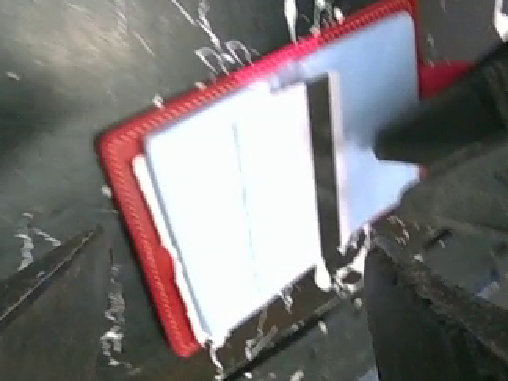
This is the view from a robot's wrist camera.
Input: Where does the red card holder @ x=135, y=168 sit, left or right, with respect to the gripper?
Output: left
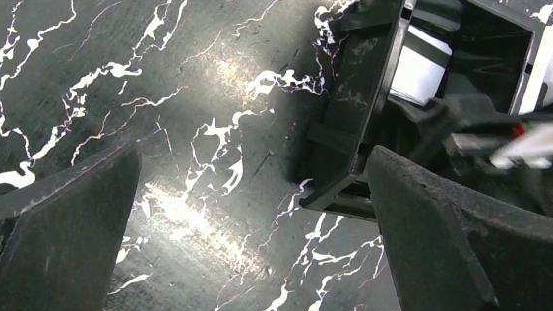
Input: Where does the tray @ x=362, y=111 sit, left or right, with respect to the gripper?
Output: right
